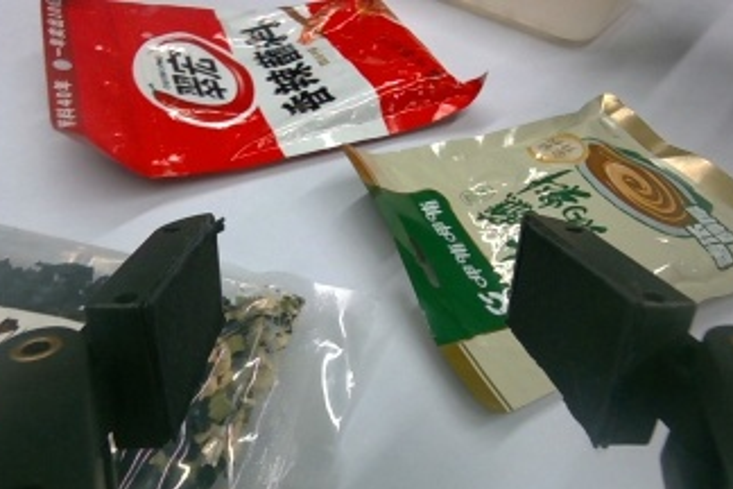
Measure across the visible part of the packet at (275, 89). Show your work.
True size ~ 21.6 cm
Opposite edges: (48, 89), (478, 89)
Size in pixels = 478 - 48 = 430 px
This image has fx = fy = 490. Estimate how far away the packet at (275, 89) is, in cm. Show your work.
Distance = focal length * true size / size in pixels = 490 * 21.6 / 430 = 24.6 cm
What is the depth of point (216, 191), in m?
0.230
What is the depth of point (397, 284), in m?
0.203
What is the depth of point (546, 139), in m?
0.258
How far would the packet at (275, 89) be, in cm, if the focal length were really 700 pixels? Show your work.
Distance = focal length * true size / size in pixels = 700 * 21.6 / 430 = 35.2 cm
